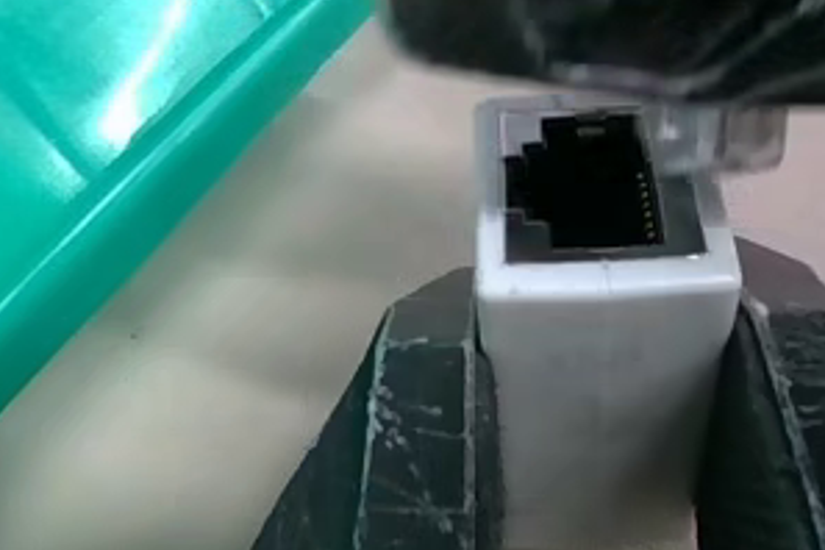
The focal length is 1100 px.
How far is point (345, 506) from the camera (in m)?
0.065
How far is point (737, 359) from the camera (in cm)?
7.5
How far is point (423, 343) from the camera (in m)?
0.075
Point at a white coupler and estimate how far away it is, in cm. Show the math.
Location: (604, 315)
Edge pixels: (481, 325), (731, 325)
Size in pixels = 731 - 481 = 250 px
True size ≈ 1.7 cm
Distance = focal length * true size / size in pixels = 1100 * 1.7 / 250 = 7.5 cm
